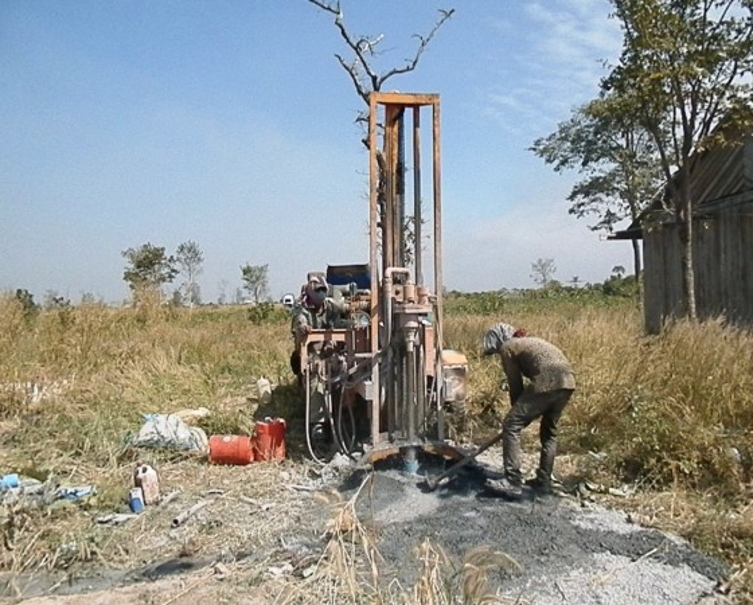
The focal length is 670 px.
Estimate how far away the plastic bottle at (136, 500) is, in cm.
523.8
